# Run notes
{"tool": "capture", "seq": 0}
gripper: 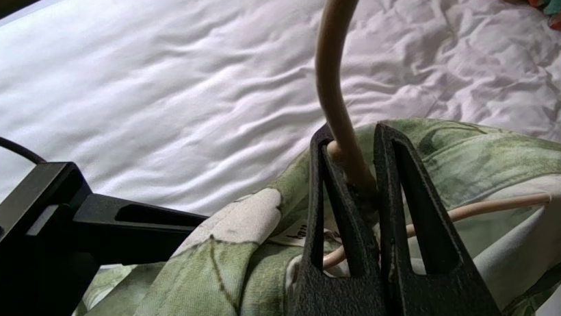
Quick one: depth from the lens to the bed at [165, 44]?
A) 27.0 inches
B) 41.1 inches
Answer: A) 27.0 inches
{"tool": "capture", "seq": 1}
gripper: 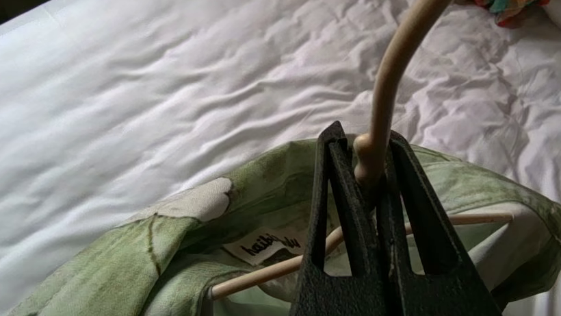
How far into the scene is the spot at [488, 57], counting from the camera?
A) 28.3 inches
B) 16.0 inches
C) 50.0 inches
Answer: A) 28.3 inches
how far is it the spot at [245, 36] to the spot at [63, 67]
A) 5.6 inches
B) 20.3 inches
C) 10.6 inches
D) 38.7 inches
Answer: C) 10.6 inches
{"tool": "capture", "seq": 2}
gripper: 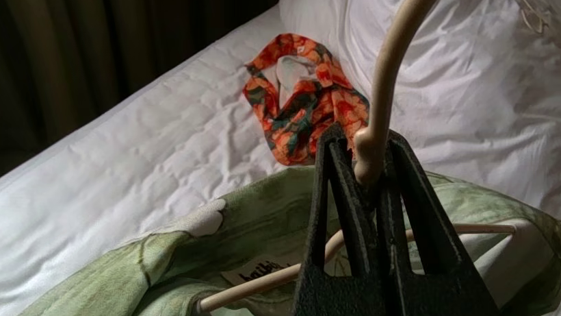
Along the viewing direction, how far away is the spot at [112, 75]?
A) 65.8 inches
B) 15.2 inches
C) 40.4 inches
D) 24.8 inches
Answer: A) 65.8 inches
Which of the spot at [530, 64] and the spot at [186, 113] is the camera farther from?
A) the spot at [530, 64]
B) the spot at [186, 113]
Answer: B) the spot at [186, 113]
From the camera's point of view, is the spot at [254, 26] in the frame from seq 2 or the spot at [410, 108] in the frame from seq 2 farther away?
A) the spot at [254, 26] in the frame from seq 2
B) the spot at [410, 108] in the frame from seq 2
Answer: A) the spot at [254, 26] in the frame from seq 2
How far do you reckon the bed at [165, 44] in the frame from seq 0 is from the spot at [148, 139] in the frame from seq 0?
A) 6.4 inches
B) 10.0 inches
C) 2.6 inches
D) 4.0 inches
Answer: A) 6.4 inches
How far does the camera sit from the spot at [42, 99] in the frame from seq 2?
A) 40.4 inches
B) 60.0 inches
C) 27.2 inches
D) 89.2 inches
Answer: B) 60.0 inches
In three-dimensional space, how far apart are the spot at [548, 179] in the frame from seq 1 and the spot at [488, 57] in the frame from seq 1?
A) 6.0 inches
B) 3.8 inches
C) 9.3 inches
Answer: C) 9.3 inches
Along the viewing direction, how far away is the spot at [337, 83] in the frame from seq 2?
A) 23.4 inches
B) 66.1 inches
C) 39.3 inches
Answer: C) 39.3 inches
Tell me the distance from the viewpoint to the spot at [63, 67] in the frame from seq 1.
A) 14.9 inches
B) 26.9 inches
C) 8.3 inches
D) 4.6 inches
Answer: B) 26.9 inches
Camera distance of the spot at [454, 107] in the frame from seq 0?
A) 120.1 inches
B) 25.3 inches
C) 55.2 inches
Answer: B) 25.3 inches
